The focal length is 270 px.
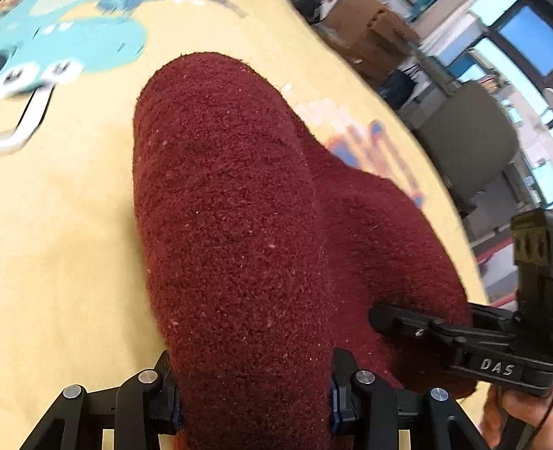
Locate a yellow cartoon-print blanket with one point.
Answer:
(17, 247)

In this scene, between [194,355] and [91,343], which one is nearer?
[194,355]

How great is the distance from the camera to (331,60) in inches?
25.61

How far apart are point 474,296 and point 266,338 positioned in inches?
21.95

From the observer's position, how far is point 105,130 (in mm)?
217

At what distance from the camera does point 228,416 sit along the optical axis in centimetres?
5.9

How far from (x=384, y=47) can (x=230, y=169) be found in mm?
1882

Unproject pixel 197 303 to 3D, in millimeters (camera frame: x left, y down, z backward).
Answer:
(22, 22, -69)

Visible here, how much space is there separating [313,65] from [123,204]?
55.5cm

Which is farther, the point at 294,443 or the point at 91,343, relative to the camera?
the point at 91,343

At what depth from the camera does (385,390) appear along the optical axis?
62mm

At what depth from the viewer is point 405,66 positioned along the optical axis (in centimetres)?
150.8

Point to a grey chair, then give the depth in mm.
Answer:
(468, 148), 948 mm

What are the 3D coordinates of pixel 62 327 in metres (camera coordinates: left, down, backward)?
(0.151, 0.068, -0.130)

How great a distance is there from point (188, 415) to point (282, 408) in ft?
0.096

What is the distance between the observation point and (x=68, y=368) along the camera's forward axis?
119 millimetres

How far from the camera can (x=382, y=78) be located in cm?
160.4

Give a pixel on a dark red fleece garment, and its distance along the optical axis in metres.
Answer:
(245, 234), 0.072 metres

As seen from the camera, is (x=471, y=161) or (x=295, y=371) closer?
(x=295, y=371)

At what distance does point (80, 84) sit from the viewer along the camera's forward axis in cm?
23.1
